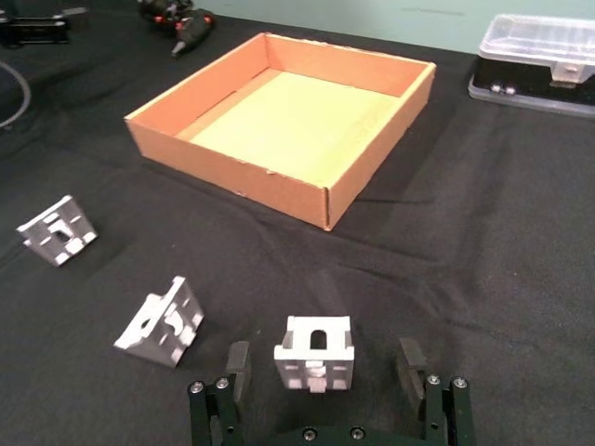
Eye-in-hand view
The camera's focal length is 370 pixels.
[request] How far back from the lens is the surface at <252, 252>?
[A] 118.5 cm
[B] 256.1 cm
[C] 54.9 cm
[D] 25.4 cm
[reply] [D] 25.4 cm
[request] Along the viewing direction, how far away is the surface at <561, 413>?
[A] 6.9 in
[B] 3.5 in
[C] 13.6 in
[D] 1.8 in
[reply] [A] 6.9 in
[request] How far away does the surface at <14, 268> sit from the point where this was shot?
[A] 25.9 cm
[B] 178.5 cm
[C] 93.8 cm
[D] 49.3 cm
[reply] [A] 25.9 cm
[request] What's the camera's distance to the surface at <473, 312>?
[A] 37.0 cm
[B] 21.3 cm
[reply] [B] 21.3 cm
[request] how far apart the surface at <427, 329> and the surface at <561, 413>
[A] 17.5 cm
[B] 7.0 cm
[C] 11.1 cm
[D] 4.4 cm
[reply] [B] 7.0 cm
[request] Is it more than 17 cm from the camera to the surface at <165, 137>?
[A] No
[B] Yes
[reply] [B] Yes
